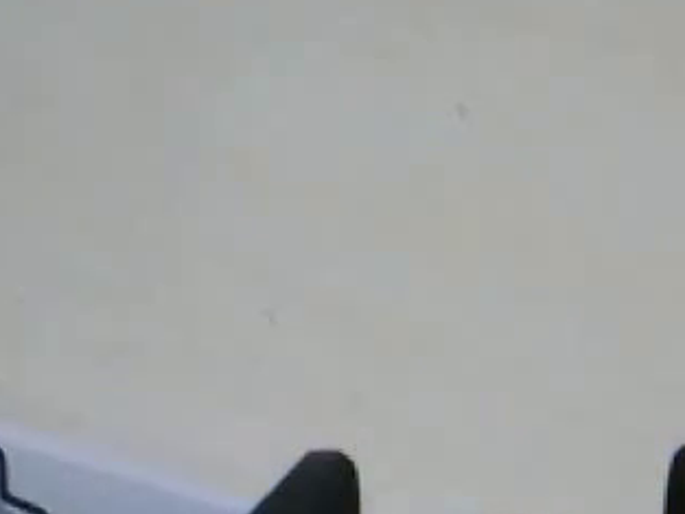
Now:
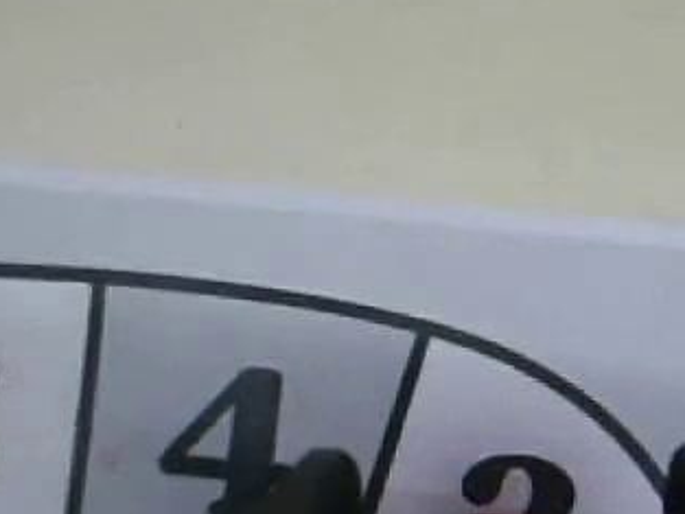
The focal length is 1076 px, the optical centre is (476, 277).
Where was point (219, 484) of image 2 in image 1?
out of view
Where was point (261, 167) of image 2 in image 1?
out of view
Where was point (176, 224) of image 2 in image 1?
out of view
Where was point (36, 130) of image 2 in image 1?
out of view
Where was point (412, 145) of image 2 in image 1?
out of view
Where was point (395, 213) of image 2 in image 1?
out of view
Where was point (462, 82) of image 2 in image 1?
out of view
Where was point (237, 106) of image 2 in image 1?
out of view
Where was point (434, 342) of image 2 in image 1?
out of view
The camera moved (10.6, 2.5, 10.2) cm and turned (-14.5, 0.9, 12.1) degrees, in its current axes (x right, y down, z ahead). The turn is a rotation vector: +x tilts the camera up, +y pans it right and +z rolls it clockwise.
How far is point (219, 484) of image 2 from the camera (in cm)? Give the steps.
Same point in image 1: out of view, so can't triangulate
Depth ≈ 16.5 cm
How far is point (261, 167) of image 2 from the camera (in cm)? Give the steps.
Same point in image 1: out of view, so can't triangulate
Depth ≈ 17.2 cm
